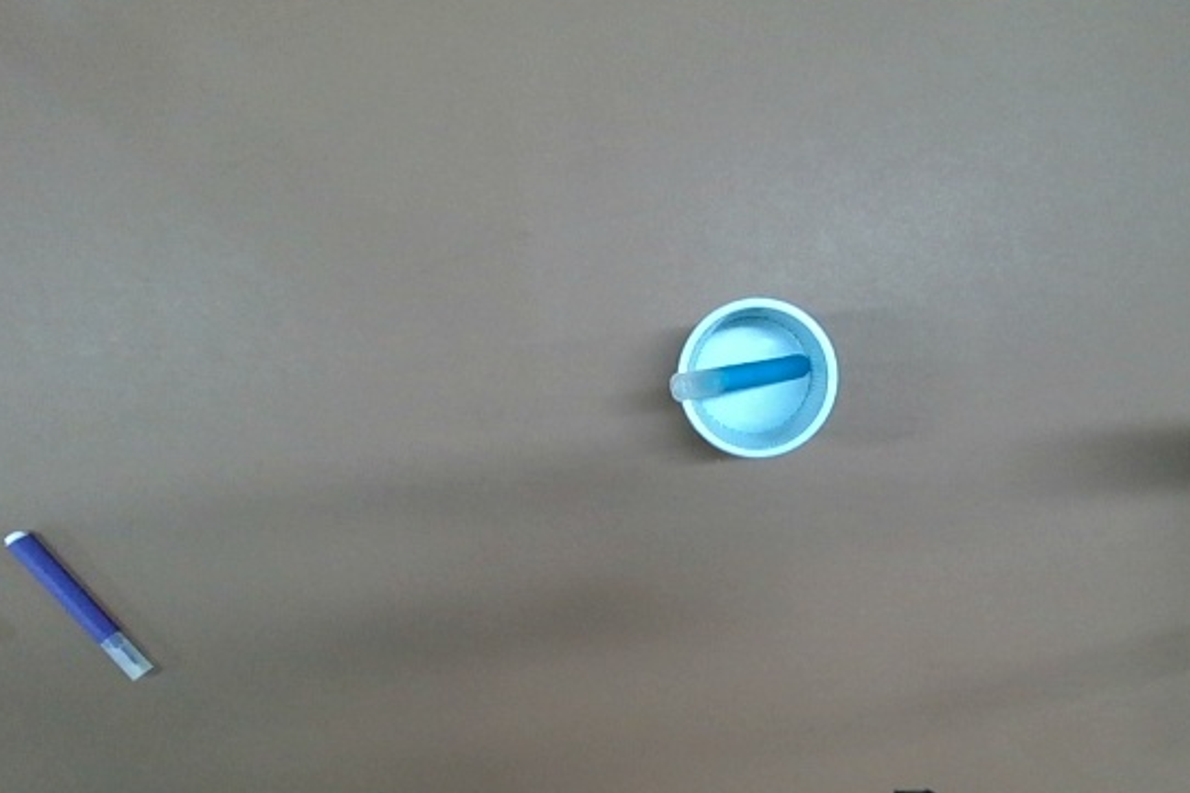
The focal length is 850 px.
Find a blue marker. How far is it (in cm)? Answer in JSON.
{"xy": [23, 543], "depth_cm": 59.3}
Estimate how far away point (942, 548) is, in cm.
59.3
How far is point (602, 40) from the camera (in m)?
0.536
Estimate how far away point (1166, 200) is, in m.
0.548
